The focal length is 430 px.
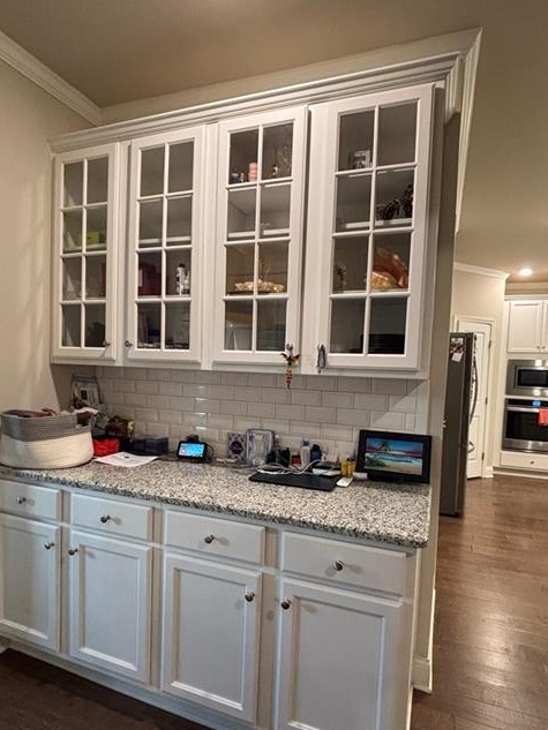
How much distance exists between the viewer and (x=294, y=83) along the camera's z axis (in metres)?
2.11

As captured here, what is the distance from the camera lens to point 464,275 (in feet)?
17.8

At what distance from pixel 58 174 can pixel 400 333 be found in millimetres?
1928

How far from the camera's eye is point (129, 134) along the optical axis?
6.97 feet

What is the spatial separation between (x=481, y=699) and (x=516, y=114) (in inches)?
115

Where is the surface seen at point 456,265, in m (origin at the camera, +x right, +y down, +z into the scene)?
(2.27, -1.22, 5.36)

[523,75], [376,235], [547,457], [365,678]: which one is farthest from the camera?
[547,457]

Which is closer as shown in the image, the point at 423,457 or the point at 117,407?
the point at 423,457

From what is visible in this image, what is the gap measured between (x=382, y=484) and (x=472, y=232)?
3398mm

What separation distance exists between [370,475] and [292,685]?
2.78ft

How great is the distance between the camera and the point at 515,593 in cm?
267

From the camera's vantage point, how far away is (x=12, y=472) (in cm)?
191

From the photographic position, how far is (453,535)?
11.9ft

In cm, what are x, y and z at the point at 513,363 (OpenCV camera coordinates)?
(330, 0, 580)

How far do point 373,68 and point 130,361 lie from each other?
1664mm

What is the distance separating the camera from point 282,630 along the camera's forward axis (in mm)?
1416

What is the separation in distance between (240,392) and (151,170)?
116 cm

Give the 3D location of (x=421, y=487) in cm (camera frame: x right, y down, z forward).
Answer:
(63, 52, 176)

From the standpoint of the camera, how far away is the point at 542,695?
5.89ft

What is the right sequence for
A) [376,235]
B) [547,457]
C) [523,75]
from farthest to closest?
1. [547,457]
2. [523,75]
3. [376,235]

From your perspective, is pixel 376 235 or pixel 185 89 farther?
pixel 185 89

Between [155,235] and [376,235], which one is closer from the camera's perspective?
[376,235]

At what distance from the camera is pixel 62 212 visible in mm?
2314
